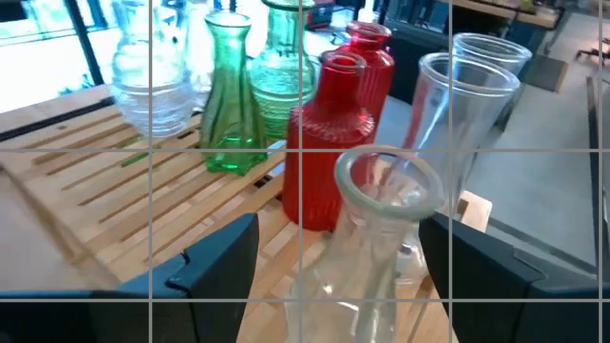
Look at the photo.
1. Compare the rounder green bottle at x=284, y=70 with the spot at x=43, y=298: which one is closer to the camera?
The spot at x=43, y=298
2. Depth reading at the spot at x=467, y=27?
About 118.9 inches
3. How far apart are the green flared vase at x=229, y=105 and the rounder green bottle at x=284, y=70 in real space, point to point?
About 2.6 inches
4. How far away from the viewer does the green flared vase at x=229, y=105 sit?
About 10.0 inches
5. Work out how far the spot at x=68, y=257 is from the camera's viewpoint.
About 14.7 inches
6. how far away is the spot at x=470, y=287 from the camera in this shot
About 3.0 inches
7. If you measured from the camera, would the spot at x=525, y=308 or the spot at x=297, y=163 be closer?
The spot at x=525, y=308
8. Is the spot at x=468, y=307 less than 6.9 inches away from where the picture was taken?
Yes
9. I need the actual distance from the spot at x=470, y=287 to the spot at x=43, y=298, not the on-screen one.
About 3.2 inches
